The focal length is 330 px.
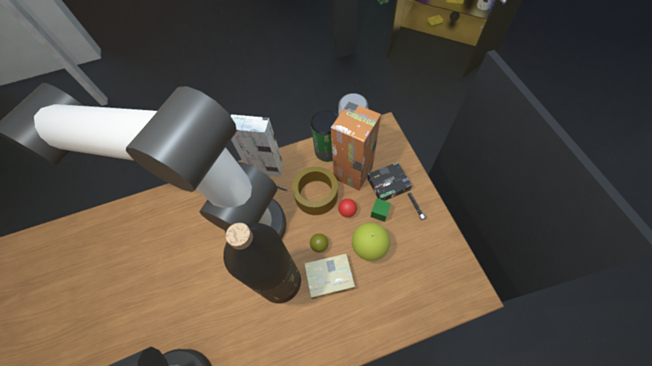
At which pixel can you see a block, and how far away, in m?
(380, 210), 0.712 m

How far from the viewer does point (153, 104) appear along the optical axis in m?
2.136

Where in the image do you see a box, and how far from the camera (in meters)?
(354, 144), 0.617 meters

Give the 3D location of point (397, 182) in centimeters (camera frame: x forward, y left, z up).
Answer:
(74.9, -16.4, 0.1)

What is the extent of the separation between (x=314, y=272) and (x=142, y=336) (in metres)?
0.363

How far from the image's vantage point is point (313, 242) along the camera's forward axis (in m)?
0.684

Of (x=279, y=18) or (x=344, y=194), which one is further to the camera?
(x=279, y=18)

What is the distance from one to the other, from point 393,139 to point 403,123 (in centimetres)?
120.1

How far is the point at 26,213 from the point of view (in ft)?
5.958

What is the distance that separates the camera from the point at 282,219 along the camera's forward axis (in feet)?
2.337

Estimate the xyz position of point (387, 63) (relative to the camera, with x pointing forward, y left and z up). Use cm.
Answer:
(220.6, -41.3, 80.4)

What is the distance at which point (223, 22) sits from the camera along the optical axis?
2.483 metres

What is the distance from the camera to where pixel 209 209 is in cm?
56.0

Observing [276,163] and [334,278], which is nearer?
[334,278]

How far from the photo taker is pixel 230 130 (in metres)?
0.470

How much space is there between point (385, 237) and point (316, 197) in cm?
19.8

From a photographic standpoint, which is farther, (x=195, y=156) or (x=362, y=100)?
(x=362, y=100)

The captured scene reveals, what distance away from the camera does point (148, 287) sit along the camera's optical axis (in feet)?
2.276

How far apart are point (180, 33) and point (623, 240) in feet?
9.019
